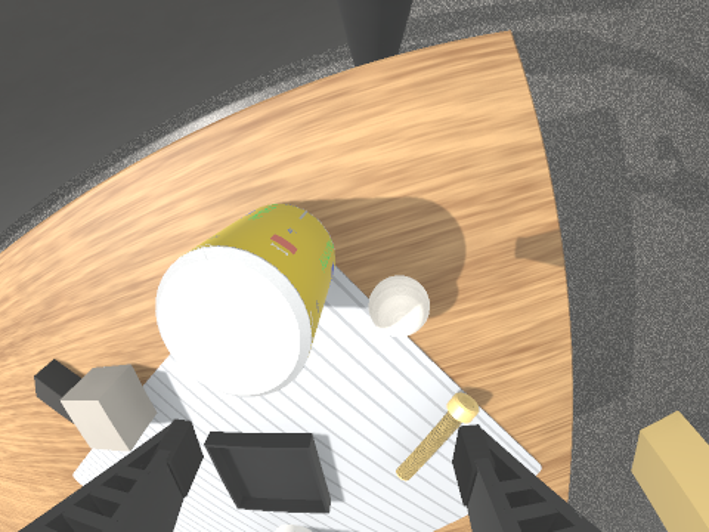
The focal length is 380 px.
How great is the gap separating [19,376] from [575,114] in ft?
4.078

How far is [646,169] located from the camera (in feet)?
2.782

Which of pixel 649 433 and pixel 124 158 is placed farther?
pixel 649 433

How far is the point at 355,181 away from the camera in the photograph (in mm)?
239

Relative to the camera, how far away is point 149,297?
0.905 ft

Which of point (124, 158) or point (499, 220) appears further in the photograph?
point (124, 158)

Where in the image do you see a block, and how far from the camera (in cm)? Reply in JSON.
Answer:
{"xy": [110, 408], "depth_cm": 25.4}

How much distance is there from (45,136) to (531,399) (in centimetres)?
87.1

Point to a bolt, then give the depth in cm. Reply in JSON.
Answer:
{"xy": [439, 433], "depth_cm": 28.0}

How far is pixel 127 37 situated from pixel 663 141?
1305 millimetres

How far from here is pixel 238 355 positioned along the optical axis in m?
0.155

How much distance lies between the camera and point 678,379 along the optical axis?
1.078 meters

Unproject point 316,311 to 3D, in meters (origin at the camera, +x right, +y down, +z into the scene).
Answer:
(-0.017, 0.020, 0.170)

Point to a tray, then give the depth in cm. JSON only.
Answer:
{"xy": [271, 470], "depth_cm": 32.5}

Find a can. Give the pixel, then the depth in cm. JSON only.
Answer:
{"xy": [248, 300], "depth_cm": 14.6}

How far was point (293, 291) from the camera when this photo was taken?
0.147 meters

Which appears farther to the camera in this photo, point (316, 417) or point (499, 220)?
point (316, 417)

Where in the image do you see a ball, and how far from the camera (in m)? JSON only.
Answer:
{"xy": [399, 306], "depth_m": 0.222}

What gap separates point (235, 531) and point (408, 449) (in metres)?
0.270

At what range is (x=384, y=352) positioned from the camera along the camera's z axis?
0.277 m

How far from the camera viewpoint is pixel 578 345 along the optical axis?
104.0 cm

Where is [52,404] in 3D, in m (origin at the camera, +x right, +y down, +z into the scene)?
(-0.314, 0.142, 0.284)
